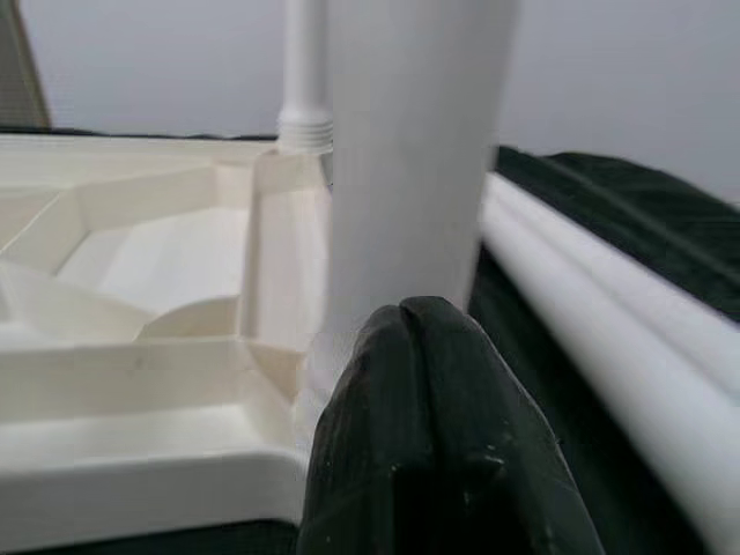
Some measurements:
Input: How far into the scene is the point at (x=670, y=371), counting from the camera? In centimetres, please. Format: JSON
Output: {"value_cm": 17.2}
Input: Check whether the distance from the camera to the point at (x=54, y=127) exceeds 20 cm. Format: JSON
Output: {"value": true}
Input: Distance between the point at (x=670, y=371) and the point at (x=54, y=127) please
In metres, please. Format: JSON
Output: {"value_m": 0.653}
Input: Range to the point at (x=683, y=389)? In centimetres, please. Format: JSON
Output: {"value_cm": 16.5}
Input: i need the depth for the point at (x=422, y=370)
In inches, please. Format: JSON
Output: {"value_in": 2.6}
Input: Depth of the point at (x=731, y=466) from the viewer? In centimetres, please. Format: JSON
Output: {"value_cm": 14.0}
